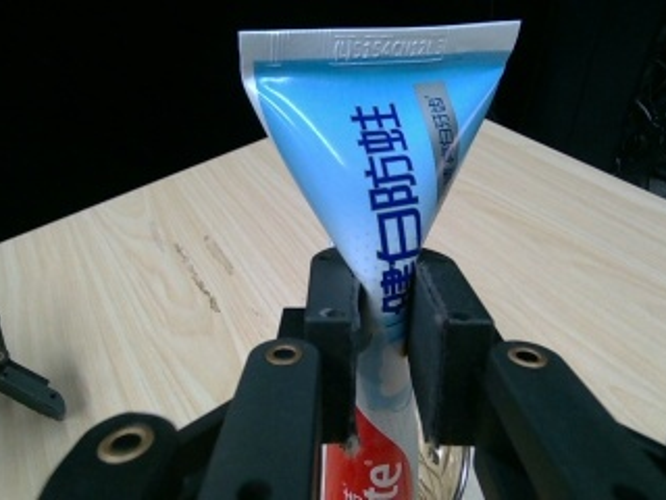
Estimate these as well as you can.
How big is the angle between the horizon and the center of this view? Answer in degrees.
42 degrees

